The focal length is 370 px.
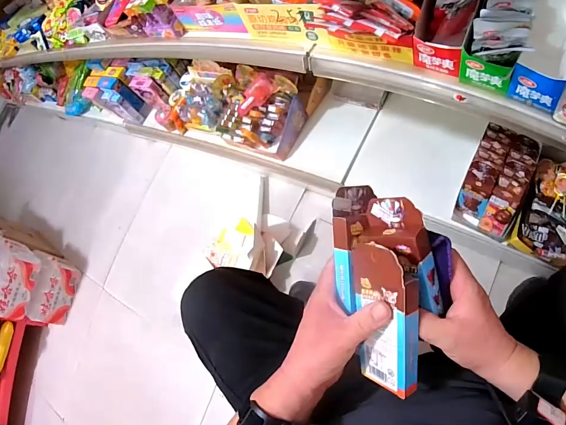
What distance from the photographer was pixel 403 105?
0.873 metres

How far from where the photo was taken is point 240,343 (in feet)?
1.638

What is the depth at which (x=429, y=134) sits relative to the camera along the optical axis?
2.637 feet

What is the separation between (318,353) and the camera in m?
0.324

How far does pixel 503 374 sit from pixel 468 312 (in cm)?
7.5

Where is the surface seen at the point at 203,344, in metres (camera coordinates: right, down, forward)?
(-0.120, 0.186, 0.506)

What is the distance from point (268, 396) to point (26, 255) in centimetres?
116.0

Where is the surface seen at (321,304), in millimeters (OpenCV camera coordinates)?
(36, 88, 348)

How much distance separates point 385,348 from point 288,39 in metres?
0.495

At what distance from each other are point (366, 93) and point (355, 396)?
766 mm

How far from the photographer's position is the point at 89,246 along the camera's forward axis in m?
1.354

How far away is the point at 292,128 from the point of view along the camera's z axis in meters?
0.951

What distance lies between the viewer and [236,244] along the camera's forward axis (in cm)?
104.9

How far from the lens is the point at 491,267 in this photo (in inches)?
33.29

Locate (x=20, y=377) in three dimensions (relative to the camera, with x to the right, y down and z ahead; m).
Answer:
(-1.219, 0.655, 1.232)

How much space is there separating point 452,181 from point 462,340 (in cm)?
55.9

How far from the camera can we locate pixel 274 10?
529 millimetres
